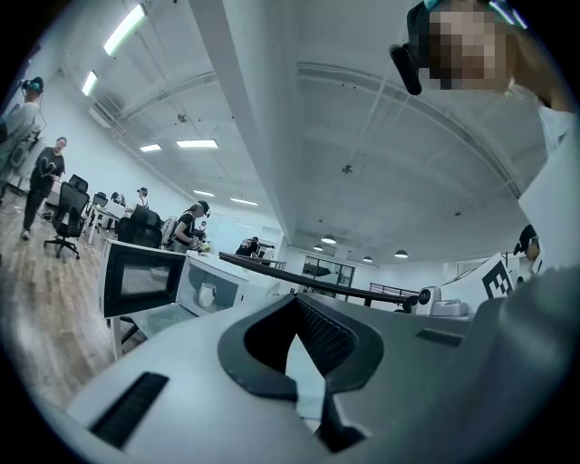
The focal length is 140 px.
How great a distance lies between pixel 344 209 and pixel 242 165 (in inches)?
130.40

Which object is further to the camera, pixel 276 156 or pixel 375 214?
pixel 375 214

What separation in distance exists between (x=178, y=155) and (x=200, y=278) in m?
4.91

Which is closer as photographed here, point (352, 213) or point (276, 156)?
point (276, 156)

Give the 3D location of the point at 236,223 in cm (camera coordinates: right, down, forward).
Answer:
(-217.4, -25.5, 528.1)

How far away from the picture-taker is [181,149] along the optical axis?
309.2 centimetres

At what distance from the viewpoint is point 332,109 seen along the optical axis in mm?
1750

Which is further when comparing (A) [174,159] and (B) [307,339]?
(A) [174,159]

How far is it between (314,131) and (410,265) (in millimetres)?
6416

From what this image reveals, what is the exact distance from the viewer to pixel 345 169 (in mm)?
2154

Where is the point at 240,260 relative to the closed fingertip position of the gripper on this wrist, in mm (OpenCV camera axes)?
(-492, 243, 1141)

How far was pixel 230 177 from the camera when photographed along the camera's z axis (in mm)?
4187

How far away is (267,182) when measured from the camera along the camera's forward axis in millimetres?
1962

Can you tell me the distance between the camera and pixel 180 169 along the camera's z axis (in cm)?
396.0

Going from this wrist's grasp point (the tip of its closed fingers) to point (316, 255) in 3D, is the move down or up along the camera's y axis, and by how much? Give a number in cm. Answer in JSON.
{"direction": "down", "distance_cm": 117.0}

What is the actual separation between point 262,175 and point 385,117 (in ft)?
7.09

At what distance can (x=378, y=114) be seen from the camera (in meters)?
1.55

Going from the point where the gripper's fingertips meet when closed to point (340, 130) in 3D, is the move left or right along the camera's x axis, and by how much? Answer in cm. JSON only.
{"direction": "right", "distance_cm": 86.9}

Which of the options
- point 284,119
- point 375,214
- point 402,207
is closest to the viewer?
point 284,119

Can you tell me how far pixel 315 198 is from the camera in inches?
158.39

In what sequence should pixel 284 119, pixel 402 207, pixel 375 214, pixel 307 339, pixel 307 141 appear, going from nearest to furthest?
pixel 307 339, pixel 284 119, pixel 307 141, pixel 402 207, pixel 375 214

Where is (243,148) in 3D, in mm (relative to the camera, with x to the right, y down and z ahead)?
(-1172, -2007, 2974)

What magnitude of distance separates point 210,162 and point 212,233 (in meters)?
2.67

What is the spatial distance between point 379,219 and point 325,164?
2549 mm

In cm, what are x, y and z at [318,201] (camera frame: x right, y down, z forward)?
(84.0, -86.4, 410.1)

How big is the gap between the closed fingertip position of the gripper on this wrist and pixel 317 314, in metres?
0.04

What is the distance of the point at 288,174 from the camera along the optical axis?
2.46 m
